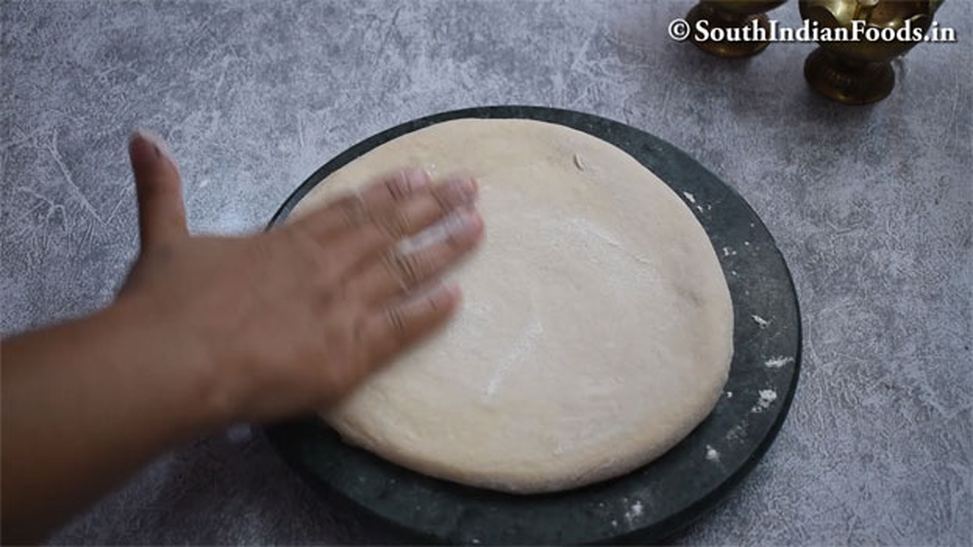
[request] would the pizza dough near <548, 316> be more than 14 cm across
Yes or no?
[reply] Yes.
